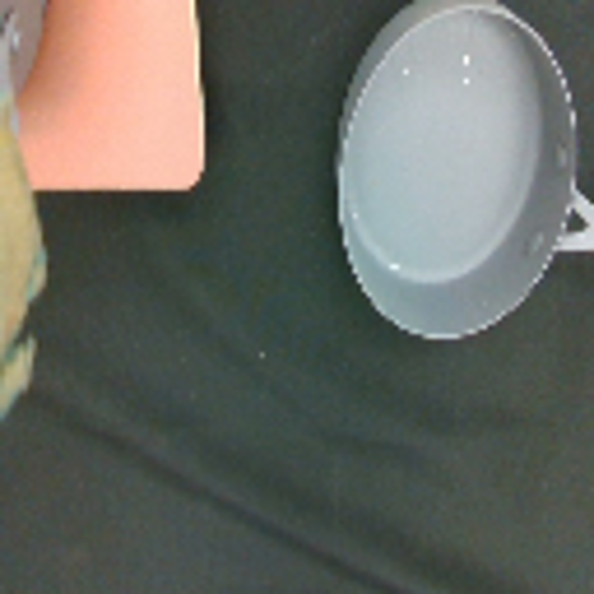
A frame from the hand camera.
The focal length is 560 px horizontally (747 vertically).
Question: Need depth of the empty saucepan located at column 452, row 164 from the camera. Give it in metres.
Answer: 0.304

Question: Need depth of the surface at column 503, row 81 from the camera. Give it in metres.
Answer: 0.290

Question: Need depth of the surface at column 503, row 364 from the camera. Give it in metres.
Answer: 0.345

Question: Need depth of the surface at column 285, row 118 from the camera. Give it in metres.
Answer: 0.296

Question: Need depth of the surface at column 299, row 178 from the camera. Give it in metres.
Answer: 0.306

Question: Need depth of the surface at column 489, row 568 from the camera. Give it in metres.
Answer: 0.395

